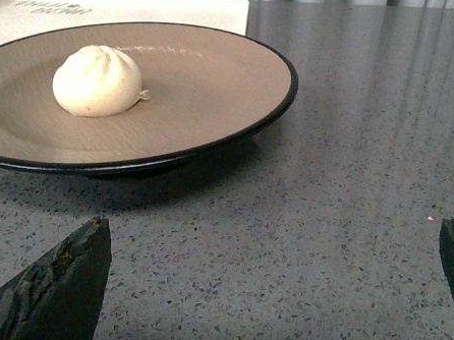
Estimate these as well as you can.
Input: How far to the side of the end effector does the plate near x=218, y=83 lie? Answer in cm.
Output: Left by 2.0cm.
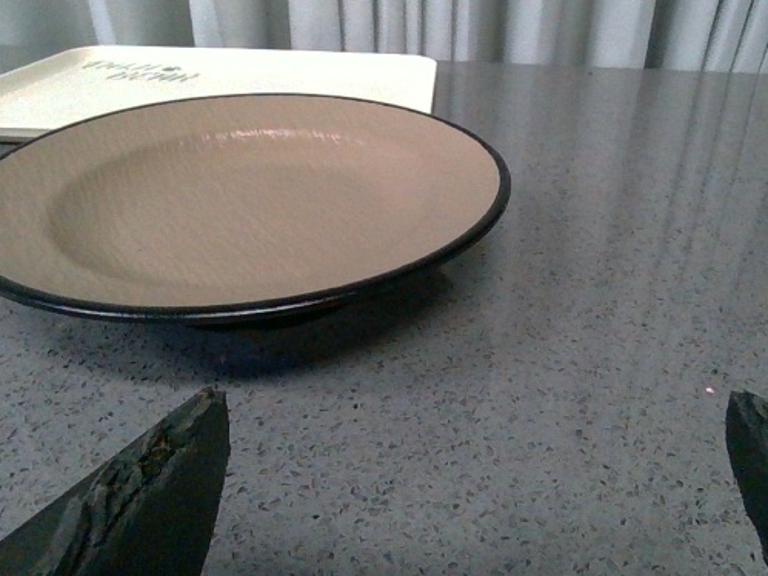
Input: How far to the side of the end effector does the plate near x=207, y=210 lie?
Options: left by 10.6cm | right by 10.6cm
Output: left by 10.6cm
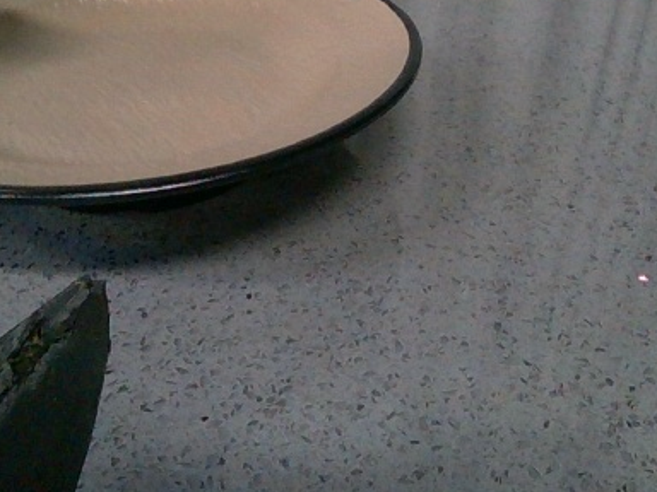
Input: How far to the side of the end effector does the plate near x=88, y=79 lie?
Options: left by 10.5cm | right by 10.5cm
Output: left by 10.5cm
